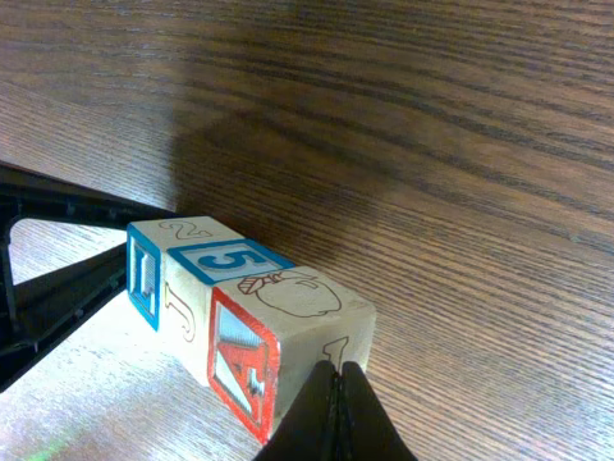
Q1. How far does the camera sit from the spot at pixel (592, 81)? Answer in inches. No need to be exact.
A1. 4

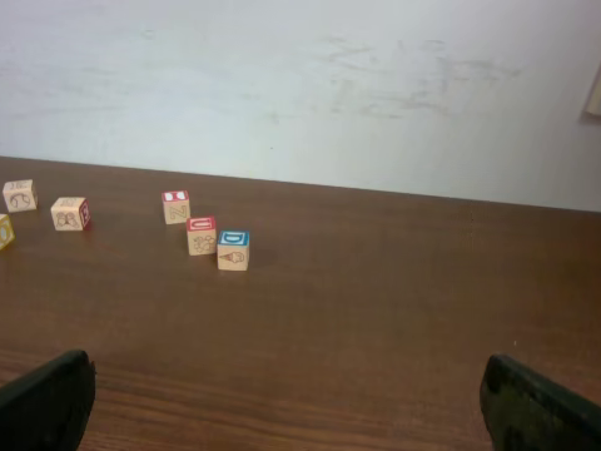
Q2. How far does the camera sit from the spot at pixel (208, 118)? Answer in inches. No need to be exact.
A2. 23

